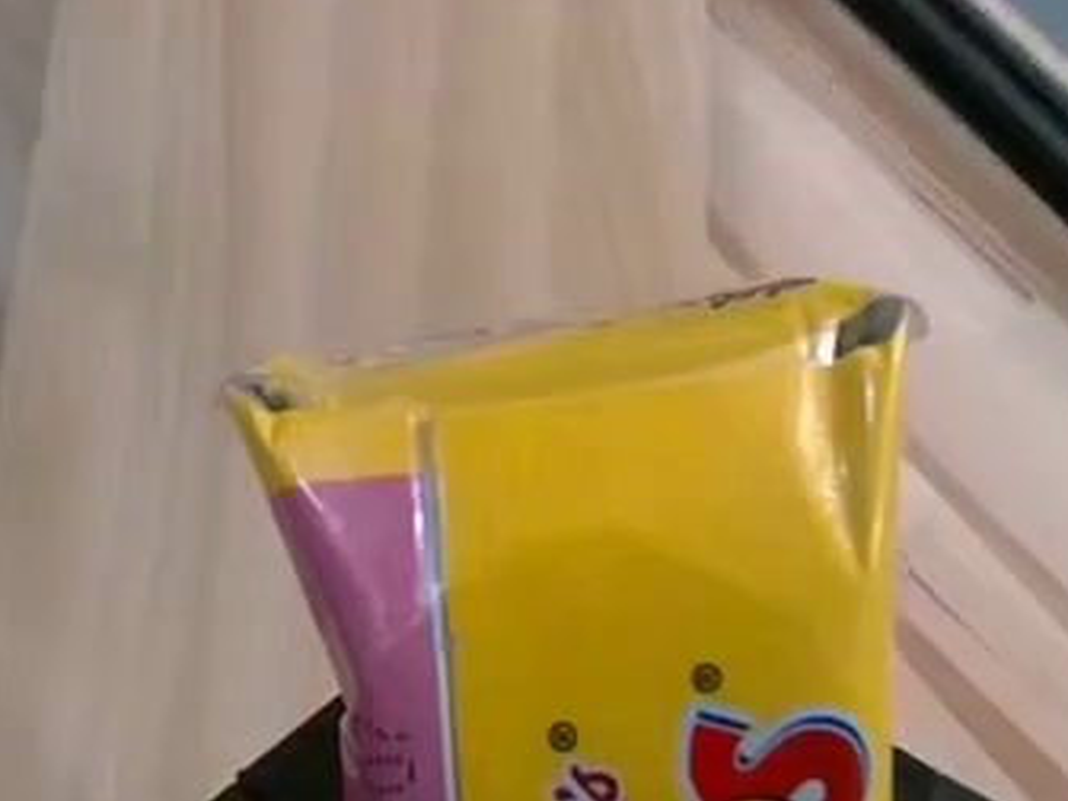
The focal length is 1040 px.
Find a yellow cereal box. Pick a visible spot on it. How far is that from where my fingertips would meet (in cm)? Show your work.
Where the fingertips would meet: at (573, 690), depth ≈ 10.9 cm
Yellow cereal box: at (588, 499), depth ≈ 6.1 cm
Forward = object depth − fingertip depth = 6.1 − 10.9 = -4.8 cm
Right of the fingertips ≈ -0.4 cm
Down from the fingertips ≈ -1.9 cm
Straight-line distance = √(forward² + right² + down²) = √((-4.8)² + (-0.4)² + (-1.9)²) = 5.2 cm
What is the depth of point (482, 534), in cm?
6.1
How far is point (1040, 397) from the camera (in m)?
0.323
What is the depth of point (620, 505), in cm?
6.1
